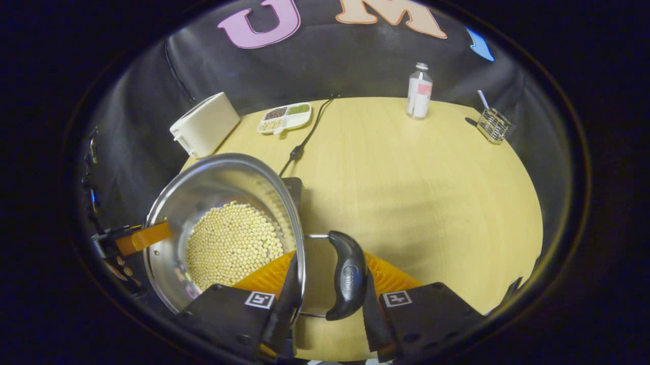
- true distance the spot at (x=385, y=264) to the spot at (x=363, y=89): 59.6cm
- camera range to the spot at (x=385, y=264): 10.9cm
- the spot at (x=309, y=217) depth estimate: 26.4cm
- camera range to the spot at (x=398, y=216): 23.8cm
